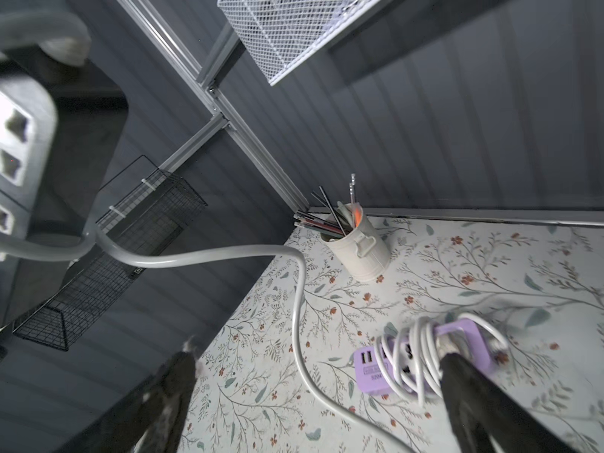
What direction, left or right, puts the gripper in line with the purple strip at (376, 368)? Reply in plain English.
Should be right.

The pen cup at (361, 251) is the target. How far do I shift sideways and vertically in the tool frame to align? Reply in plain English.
In the tool frame, pointing the fingers straight at the pen cup at (361, 251) calls for a shift of 2.7 in right and 6.0 in down.

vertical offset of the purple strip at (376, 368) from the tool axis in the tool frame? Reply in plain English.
Target offset 8.2 in down.

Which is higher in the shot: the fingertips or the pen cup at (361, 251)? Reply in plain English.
The pen cup at (361, 251) is higher in the shot.

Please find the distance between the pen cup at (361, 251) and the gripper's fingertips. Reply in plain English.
The fingertips are 14.0 in from the pen cup at (361, 251).

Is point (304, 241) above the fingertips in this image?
Yes.

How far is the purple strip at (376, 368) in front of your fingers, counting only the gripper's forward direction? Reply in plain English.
5.8 in from the fingertips.

